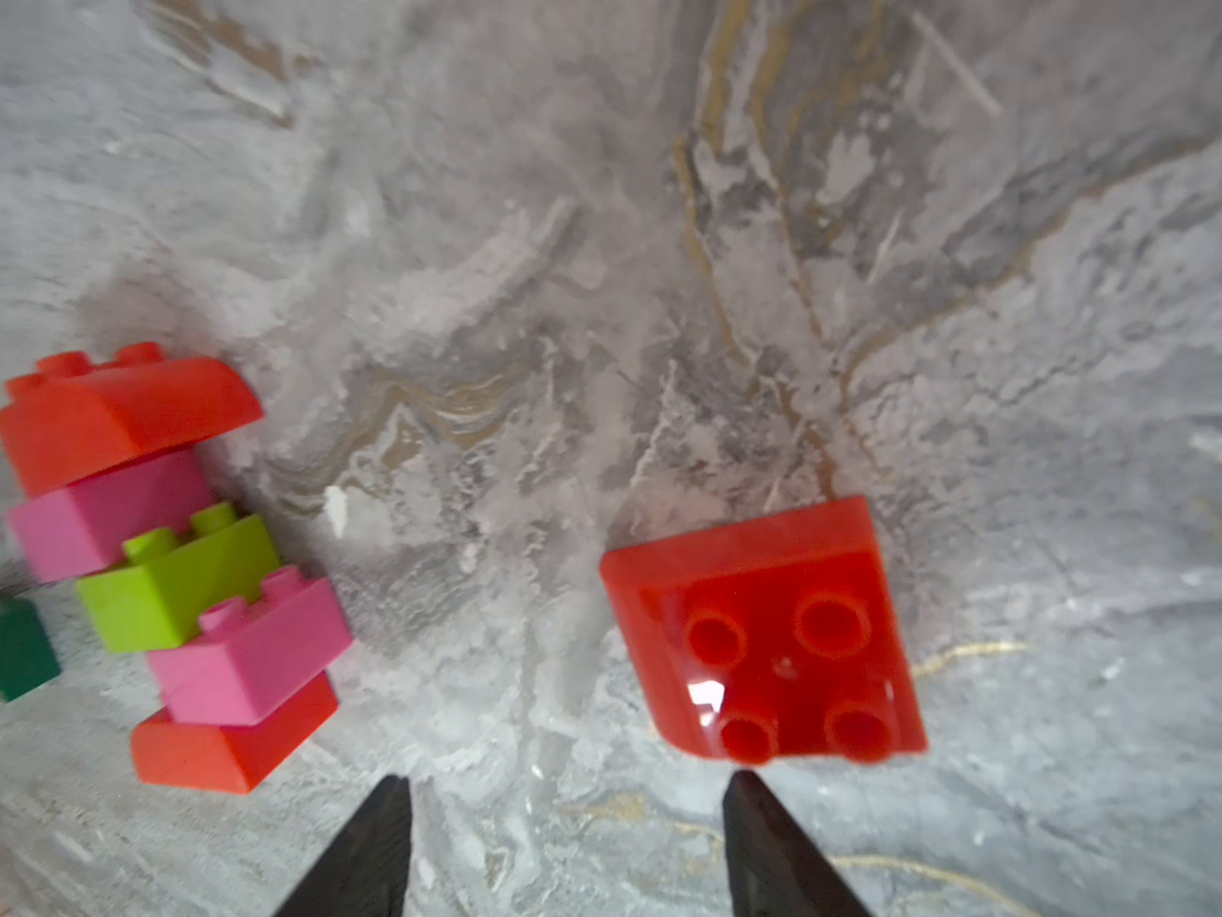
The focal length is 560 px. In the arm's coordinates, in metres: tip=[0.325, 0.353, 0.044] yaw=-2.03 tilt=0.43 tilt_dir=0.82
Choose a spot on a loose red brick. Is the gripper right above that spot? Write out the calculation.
Loose red brick: pixel (763, 631)
Spot straight below the gripper: (632, 694)
Gap right in the image ≈ 0.026 m
Gap up in the image ≈ 0.034 m
Image right, in the arm's axes = (cos(yaw), sin(yaw)) = (cos(-2.03), sin(-2.03)) = (-0.443, -0.896)
Image up, in the arm's axes = (-sin(yaw), cos(yaw)) = (0.896, -0.443)
Move = gap right × image right + gap up × image up = 0.026 × (-0.443, -0.896) + 0.034 × (0.896, -0.443) = (0.019, -0.038) m
Goal = tip + move = (0.325, 0.353) + (0.019, -0.038) = (0.344, 0.315) m
Length of the move = √(0.019² + (-0.038)²) = 0.042 m
Lined up (within 0.02 m)? 0.042 ≥ 0.02, so no
